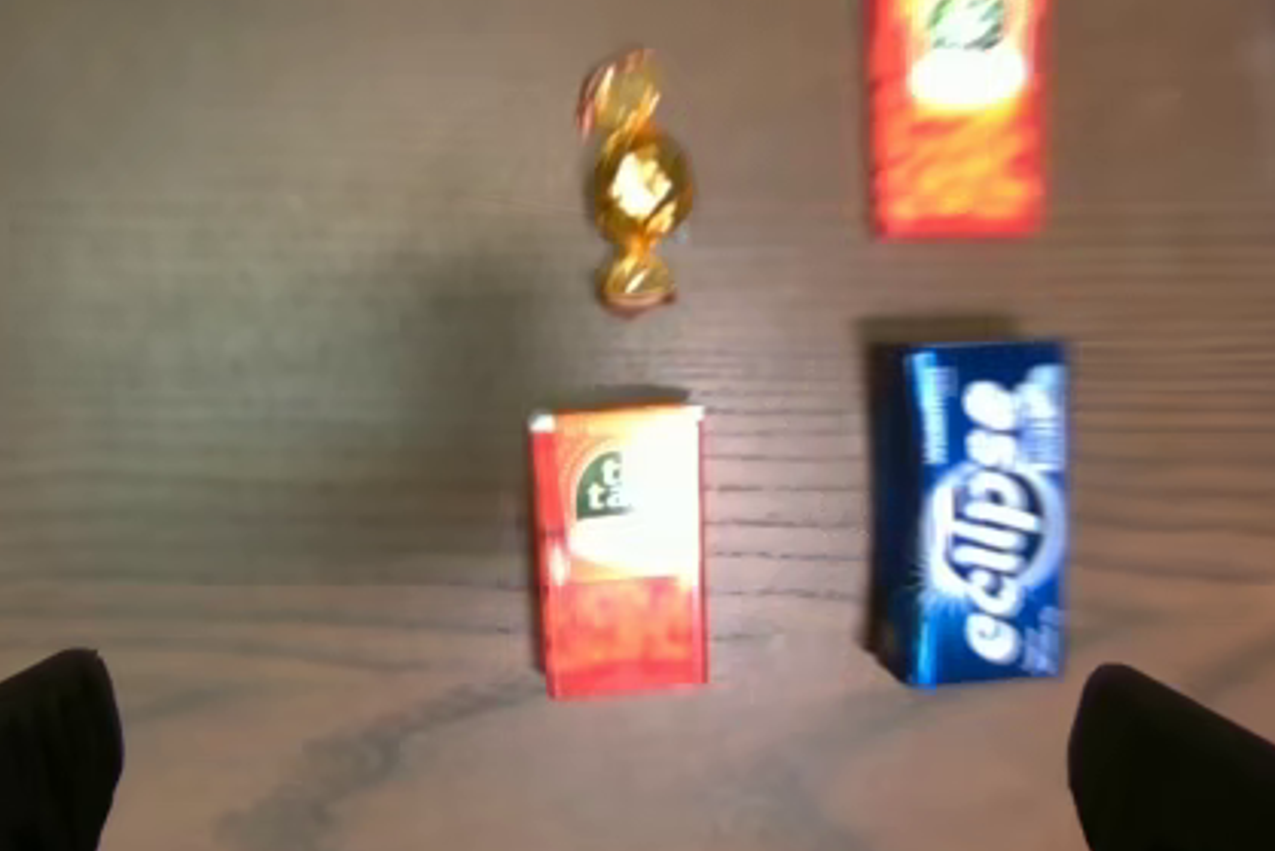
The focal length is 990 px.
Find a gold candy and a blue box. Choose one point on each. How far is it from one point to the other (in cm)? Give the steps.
Gold candy: at (642, 184), depth ≈ 21.7 cm
Blue box: at (968, 513), depth ≈ 21.0 cm
Offset across the image ≈ 9.9 cm
Depth offset = 21.7 − 21.0 = 0.7 cm
Straight-line distance = √(offset across the image² + depth offset²) = √(9.9² + 0.7²) = 9.9 cm
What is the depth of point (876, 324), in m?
0.235
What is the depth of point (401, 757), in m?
0.225
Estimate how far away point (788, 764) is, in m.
0.237
